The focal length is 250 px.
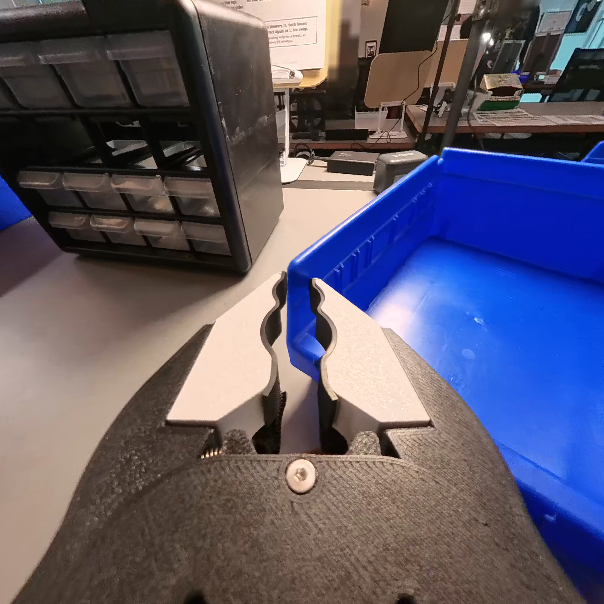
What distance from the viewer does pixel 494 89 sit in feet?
5.225

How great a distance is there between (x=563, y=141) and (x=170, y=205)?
82.29 inches

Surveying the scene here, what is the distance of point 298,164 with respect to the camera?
1.931ft

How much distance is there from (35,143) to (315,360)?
372 millimetres

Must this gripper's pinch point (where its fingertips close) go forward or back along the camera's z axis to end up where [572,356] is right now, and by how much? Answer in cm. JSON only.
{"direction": "forward", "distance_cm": 4.9}

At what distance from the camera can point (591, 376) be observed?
18.9cm

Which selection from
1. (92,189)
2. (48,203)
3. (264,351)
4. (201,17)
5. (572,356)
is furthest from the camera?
(48,203)

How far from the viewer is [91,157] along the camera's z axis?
280 mm

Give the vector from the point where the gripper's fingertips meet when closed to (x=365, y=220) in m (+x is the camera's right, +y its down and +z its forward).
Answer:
(0.051, -0.048, 0.043)

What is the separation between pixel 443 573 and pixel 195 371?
0.226 ft

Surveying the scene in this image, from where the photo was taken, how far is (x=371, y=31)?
137.1 cm

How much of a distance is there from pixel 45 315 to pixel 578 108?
2.660m

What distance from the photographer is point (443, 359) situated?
8.13 inches

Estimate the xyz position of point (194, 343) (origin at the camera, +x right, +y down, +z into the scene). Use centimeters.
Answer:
(-3.7, 1.4, 8.7)

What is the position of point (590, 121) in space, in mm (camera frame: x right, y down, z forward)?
(1472, -918, 1292)

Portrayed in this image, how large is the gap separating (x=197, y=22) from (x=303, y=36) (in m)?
0.422

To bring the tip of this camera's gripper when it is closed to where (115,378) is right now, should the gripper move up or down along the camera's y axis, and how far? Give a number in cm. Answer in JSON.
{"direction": "down", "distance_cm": 7.7}

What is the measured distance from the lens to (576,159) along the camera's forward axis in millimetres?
1539

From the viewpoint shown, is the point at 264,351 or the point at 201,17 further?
the point at 201,17

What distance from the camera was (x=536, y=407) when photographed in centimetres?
17.6

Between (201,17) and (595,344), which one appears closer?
(201,17)

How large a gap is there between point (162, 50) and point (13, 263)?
36.0 centimetres

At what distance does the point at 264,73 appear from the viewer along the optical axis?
264mm

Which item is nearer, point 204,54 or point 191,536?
point 191,536

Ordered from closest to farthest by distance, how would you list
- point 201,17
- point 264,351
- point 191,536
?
point 191,536, point 264,351, point 201,17

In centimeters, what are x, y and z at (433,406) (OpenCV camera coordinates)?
(3.6, 2.8, 6.9)

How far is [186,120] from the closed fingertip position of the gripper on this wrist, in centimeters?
16.8
